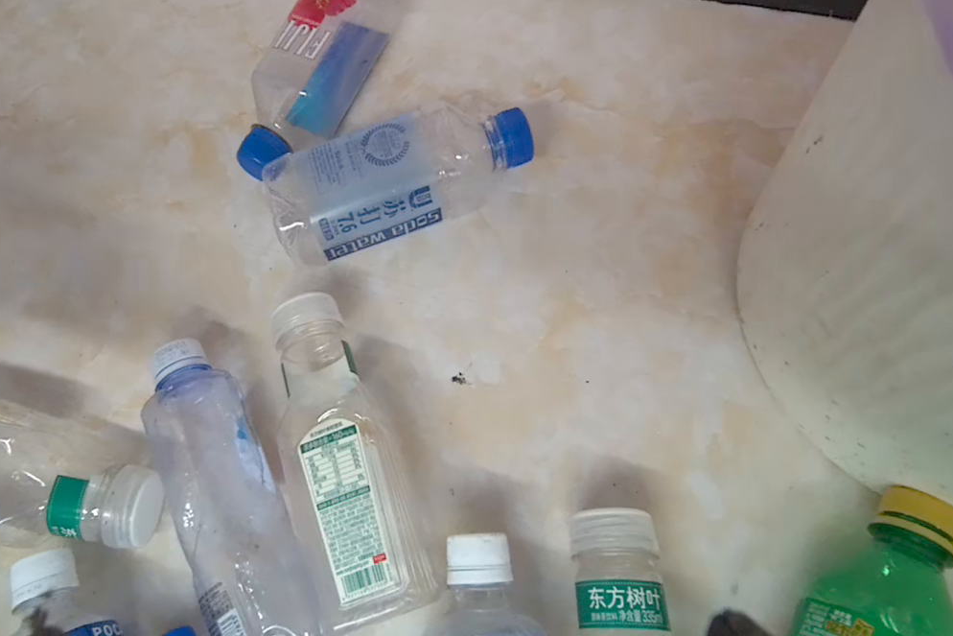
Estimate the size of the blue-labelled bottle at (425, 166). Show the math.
Physical size: about 15.9 cm
Edge pixels: (274, 219), (532, 130)
Size in pixels = sqrt((532 - 274)^2 + (219 - 130)^2) = 273 px
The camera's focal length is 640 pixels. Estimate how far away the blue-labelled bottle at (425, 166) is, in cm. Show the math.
Distance from the camera = focal length * physical size / size in pixels = 640 * 15.9 / 273 = 37.3 cm
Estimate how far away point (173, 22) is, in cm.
51.5
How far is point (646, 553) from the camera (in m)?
0.299
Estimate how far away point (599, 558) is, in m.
0.301
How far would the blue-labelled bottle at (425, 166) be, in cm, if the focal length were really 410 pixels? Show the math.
Distance from the camera = focal length * physical size / size in pixels = 410 * 15.9 / 273 = 23.9 cm
